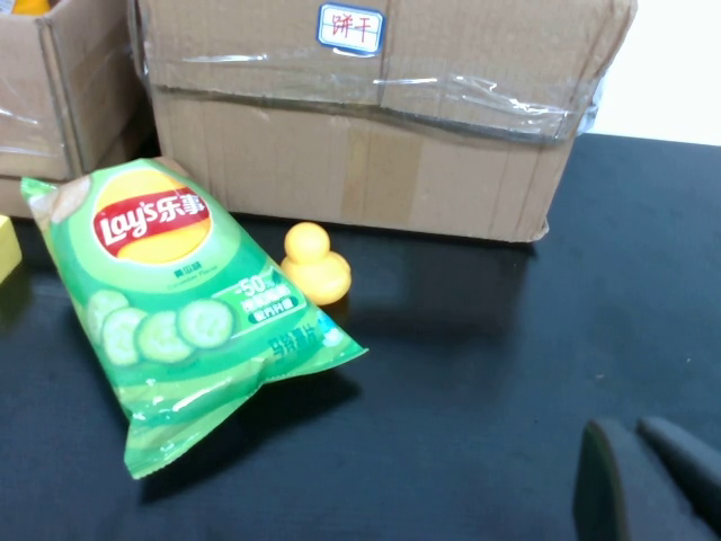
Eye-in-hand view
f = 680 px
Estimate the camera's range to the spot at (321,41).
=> 40.8 centimeters
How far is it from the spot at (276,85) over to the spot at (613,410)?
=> 28.5 centimeters
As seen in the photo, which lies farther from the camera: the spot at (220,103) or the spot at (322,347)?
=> the spot at (220,103)
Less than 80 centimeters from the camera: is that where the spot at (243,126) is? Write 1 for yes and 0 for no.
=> 1
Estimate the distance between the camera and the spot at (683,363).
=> 43.9 centimeters
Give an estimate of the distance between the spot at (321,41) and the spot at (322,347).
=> 18.2 centimeters
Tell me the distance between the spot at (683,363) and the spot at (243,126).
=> 32.5 centimeters
